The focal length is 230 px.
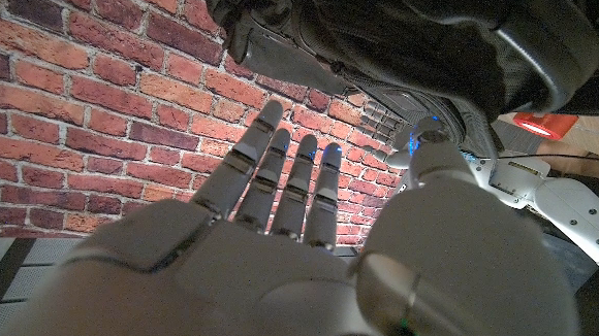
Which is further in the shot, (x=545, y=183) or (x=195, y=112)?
(x=195, y=112)

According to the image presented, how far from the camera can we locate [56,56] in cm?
58.6

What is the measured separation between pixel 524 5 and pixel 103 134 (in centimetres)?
89.0

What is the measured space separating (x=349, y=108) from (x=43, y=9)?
877 mm

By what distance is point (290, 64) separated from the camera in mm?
454

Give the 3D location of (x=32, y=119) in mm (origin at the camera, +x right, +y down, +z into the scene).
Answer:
(-698, -117, 625)

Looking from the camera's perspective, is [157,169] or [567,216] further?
[157,169]

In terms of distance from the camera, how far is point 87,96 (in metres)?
0.64

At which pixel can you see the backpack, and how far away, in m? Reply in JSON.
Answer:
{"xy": [414, 40], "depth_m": 0.155}

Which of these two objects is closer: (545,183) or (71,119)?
(545,183)

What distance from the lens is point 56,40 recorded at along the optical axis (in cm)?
57.4

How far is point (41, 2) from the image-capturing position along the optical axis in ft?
1.77

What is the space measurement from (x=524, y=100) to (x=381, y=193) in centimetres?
112.5

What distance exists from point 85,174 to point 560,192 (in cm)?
112.9

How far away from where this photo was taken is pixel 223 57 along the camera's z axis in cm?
70.3

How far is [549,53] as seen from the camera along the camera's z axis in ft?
0.40

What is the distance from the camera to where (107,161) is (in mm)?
723

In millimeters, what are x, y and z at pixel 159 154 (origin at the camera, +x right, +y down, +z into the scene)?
(-455, -40, 763)
